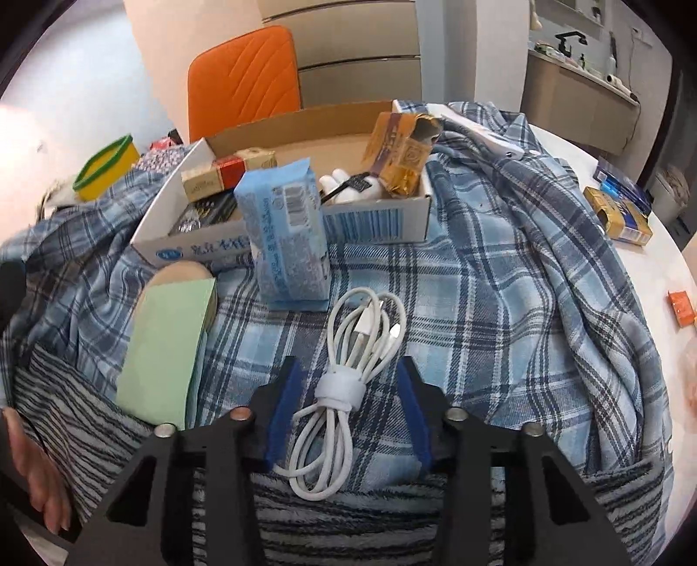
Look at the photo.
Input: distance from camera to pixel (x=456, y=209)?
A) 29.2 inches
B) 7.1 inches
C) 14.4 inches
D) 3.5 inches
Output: B) 7.1 inches
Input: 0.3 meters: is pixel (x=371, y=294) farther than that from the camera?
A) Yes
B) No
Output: B) No
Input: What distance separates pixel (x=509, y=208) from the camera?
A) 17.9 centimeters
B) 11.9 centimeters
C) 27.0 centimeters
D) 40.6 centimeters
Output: A) 17.9 centimeters
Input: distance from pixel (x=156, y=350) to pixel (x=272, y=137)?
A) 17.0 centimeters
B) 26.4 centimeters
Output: B) 26.4 centimeters
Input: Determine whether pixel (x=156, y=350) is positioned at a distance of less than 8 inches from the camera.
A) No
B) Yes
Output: B) Yes
